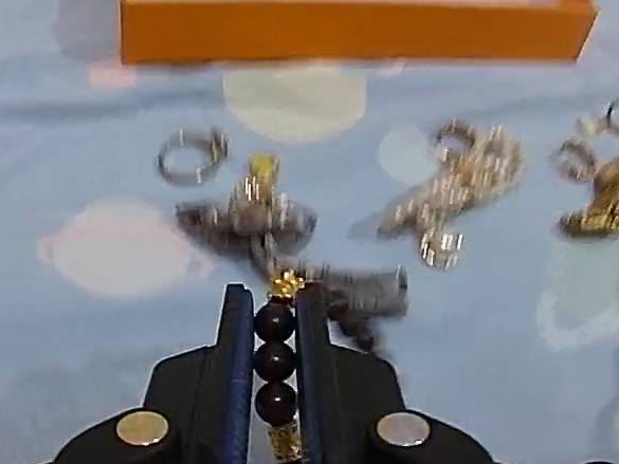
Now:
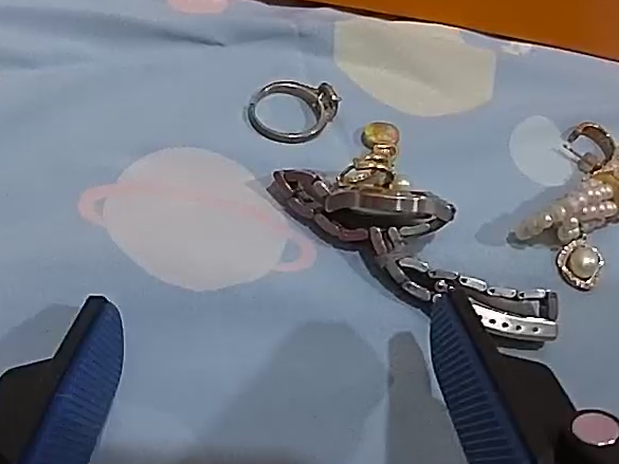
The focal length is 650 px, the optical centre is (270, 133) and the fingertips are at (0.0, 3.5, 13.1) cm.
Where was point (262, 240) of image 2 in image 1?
[171, 260]
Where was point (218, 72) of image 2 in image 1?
[132, 134]
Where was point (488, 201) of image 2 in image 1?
[359, 203]
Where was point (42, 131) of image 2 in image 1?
[2, 201]
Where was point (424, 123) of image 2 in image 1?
[303, 147]
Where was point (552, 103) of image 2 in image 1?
[421, 110]
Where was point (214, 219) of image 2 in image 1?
[135, 248]
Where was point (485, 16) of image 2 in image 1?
[359, 45]
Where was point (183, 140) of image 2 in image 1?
[108, 191]
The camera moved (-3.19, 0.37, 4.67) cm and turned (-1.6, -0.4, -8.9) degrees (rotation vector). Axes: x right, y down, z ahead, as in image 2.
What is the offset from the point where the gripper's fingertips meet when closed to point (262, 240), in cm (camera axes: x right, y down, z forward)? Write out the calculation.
Match in image 1: (171, 260)
Lens distortion: small
Corrected for the turn = (171, 260) rotated by (1.6, 0.4, 8.9) degrees = (159, 225)
Parallax in x = 159 - 262 = -103 px
Pixels from centre = 159 - 270 = -111 px
Depth = (focal length * move right - pixels from centre * move ahead) / parallax = (650 * (-3.19) - (-111) * 4.67) / (-103) = (-2073.5 - (-518.37)) / (-103) = -1555.13 / (-103) = 15.1 cm
Right of the camera = (x - centre x) * depth / focal length = (262 - 270) * 15.1 / 650 = -0.2 cm
Down from the camera = (y - centre y) * depth / focal length = (240 - 133) * 15.1 / 650 = 2.5 cm
Offset = (right, down, depth) - fingertips = (-0.2, 2.5, 15.1) - (0.0, 3.5, 13.1) = (-0.2, -1.0, 2.0) cm
If I closed now, would that point be between the fingertips? no
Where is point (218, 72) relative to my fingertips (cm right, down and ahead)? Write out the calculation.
Match in image 1: (132, 134)
Lens distortion: small
Corrected for the turn = (132, 134) rotated by (1.6, 0.4, 8.9) degrees = (140, 95)
Parallax in x = 140 - 218 = -78 px
Pixels from centre = 140 - 270 = -130 px
Depth = (focal length * move right - pixels from centre * move ahead) / parallax = (650 * (-3.19) - (-130) * 4.67) / (-78) = (-2073.5 - (-607.1)) / (-78) = -1466.4 / (-78) = 18.8 cm
Right of the camera = (x - centre x) * depth / focal length = (218 - 270) * 18.8 / 650 = -1.5 cm
Down from the camera = (y - centre y) * depth / focal length = (72 - 133) * 18.8 / 650 = -1.8 cm
Offset = (right, down, depth) - fingertips = (-1.5, -1.8, 18.8) - (0.0, 3.5, 13.1) = (-1.5, -5.3, 5.7) cm
If I closed now, would that point be between the fingertips? no
